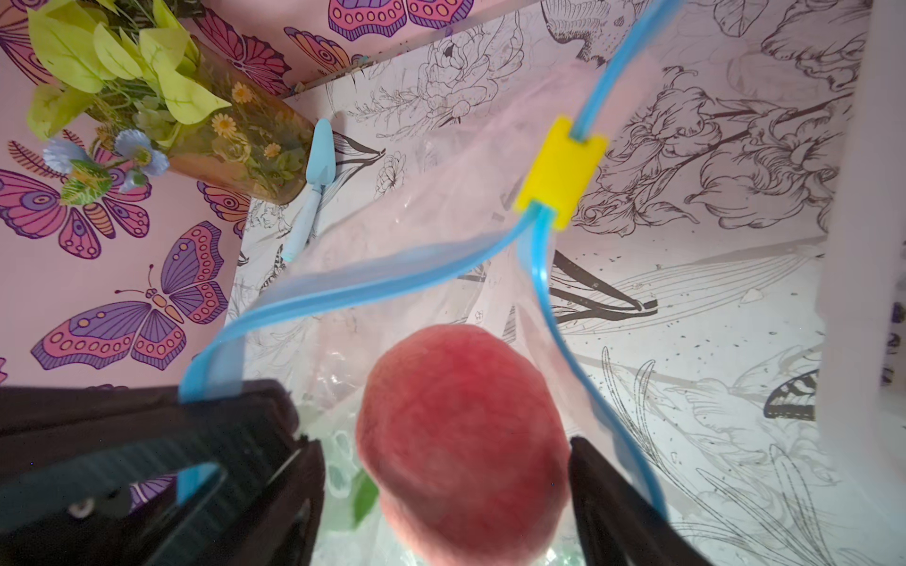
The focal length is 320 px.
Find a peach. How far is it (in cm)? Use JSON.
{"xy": [460, 440], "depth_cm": 8.4}
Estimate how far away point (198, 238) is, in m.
0.61
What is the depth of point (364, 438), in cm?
9.1
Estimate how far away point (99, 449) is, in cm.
5.6
